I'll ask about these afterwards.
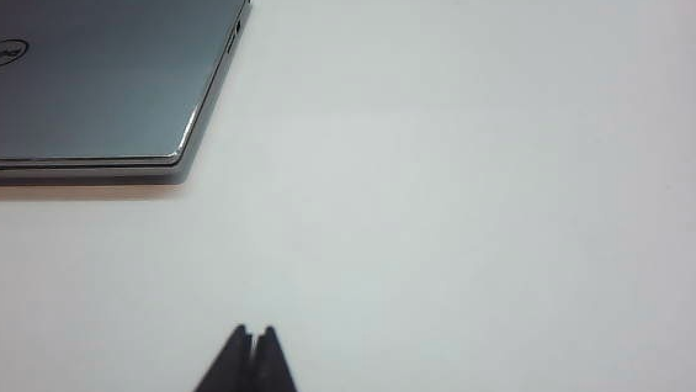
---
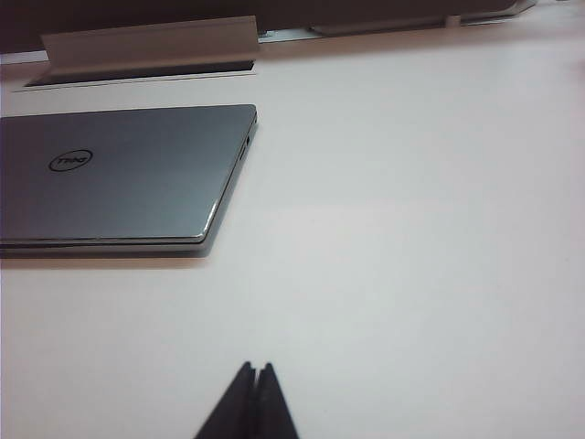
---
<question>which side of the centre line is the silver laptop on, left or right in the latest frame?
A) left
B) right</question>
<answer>A)</answer>
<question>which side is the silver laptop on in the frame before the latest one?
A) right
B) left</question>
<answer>B)</answer>
